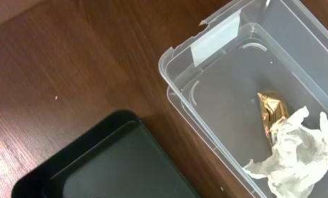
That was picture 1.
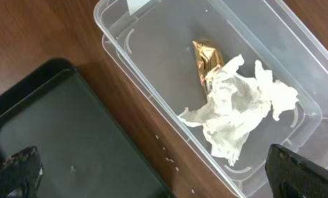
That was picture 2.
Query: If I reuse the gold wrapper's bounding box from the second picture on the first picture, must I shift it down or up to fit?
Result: Down.
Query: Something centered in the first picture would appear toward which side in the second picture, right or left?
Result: Left.
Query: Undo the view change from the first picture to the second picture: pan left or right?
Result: Left.
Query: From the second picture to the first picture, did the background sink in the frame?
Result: Yes.
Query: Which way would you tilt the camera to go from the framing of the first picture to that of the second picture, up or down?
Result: Down.
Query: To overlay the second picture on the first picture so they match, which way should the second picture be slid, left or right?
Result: Right.
